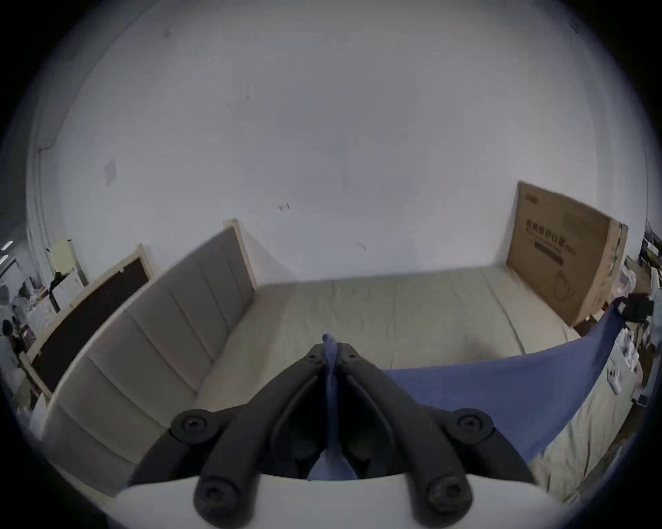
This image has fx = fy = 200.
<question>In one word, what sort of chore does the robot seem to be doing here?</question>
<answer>Folding</answer>
<question>Determine whether the beige bed at (393, 314) is positioned at a distance of less than 30 centimeters from the camera.</question>
<answer>no</answer>
<question>Please tell me the depth of the spot at pixel (286, 212) as seen from the camera. Use cm. Digits only.</question>
<answer>86.5</answer>
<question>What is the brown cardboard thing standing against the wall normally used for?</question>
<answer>Packing and shipping goods</answer>
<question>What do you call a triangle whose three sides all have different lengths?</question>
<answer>A triangle with three different side lengths is called a scalene triangle.</answer>
<question>Estimate how far from the lens the spot at pixel (210, 305) is. Use cm. Digits only.</question>
<answer>62.4</answer>
<question>Next, the distance between the beige bed at (393, 314) and the spot at pixel (224, 231). Use cm. Digits only.</question>
<answer>79.9</answer>
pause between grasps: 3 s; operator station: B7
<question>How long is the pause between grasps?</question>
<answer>3 seconds</answer>
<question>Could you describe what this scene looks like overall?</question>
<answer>A black two-fingered gripper is holding part of a blue cloth above a bed with a pale beige-green cover and a grey padded headboard. The cloth stretches off to the right, where another dark gripper seems to hold it near a cardboard box. Behind the bed is a plain white wall with a few marks, and there is clutter at both sides.</answer>
